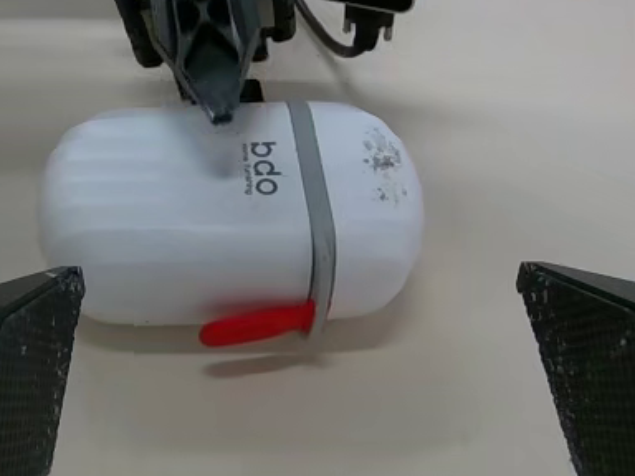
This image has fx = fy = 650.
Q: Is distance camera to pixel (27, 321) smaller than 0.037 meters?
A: no
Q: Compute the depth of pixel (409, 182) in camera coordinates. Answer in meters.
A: 0.195 meters
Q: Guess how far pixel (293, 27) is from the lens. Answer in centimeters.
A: 23.7 centimeters
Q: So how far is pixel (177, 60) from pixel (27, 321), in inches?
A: 4.9 inches
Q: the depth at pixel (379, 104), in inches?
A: 12.0 inches
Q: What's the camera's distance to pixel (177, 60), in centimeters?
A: 18.3 centimeters
